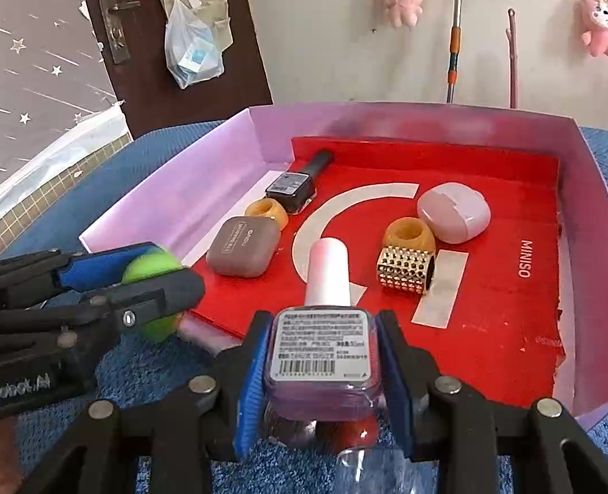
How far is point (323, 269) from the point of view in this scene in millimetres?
140

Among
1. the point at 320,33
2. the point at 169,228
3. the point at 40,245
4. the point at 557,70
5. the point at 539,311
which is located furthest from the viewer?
the point at 320,33

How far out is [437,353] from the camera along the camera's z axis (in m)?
0.17

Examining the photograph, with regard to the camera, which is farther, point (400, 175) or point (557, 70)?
point (557, 70)

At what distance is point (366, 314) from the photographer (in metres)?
0.11

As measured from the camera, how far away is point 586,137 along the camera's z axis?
0.29m

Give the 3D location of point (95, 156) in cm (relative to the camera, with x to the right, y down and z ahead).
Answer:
(-53.0, -22.1, 74.4)

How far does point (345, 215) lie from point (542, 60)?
4.046 ft

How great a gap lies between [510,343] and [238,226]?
197 millimetres

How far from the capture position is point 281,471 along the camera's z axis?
13.9 cm

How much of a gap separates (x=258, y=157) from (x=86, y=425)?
339mm

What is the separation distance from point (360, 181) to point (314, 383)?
9.38 inches

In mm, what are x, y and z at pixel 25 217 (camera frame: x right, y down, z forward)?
(-633, -59, 598)

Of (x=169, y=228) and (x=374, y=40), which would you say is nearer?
(x=169, y=228)

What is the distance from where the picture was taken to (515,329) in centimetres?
16.0

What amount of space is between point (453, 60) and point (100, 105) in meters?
1.09

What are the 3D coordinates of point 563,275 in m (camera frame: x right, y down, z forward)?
(0.162, 0.019, 0.174)

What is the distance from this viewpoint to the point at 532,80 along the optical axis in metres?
0.98

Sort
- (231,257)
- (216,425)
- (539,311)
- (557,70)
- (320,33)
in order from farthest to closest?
1. (320,33)
2. (557,70)
3. (231,257)
4. (539,311)
5. (216,425)

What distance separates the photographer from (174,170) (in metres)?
0.28

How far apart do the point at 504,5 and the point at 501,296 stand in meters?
1.25

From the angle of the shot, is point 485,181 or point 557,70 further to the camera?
point 557,70

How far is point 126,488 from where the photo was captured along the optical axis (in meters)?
0.06
